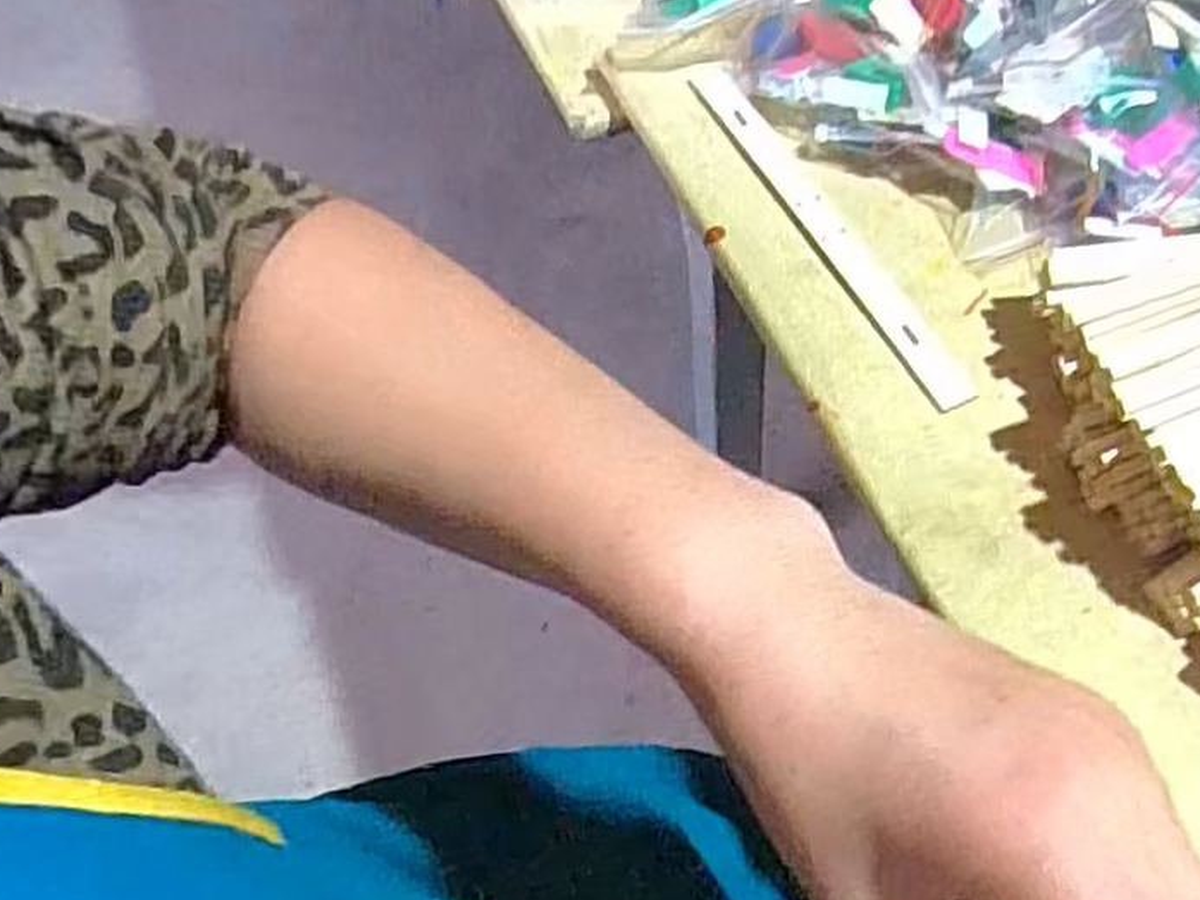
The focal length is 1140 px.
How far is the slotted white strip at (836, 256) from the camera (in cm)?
44.3
